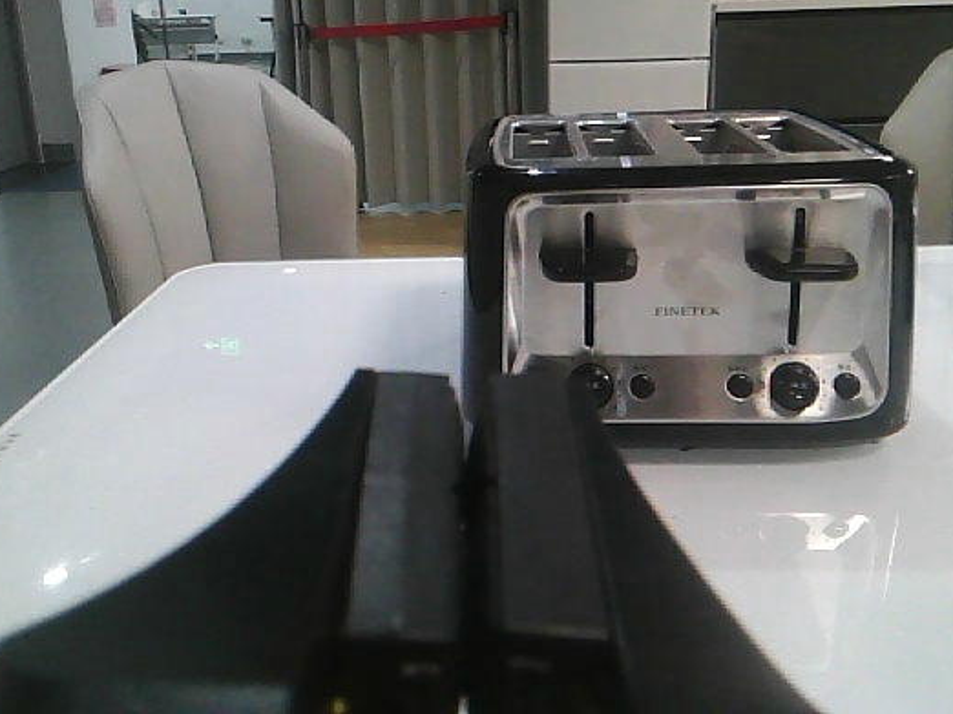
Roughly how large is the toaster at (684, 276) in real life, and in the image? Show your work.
Physical size ≈ 24.8 cm
Edges: (466, 272), (912, 281)
Size in pixels = √((912 - 466)² + (281 - 272)²) = 446 px
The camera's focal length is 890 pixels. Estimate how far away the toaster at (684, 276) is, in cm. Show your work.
Depth = focal length × physical size / size in pixels = 890 × 24.8 / 446 = 49.5 cm
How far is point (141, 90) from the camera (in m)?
1.550
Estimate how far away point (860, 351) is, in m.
0.510
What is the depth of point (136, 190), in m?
1.495
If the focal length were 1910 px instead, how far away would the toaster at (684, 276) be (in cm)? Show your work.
Depth = focal length × physical size / size in pixels = 1910 × 24.8 / 446 = 106.2 cm
